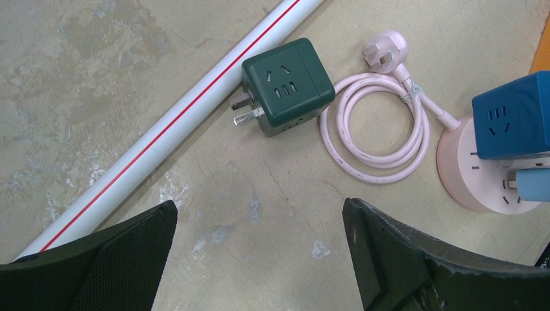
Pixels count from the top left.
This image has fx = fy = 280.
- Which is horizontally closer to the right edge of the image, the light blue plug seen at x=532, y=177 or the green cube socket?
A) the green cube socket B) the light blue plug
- B) the light blue plug
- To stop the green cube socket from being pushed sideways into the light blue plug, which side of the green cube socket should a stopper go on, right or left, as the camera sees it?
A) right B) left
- A) right
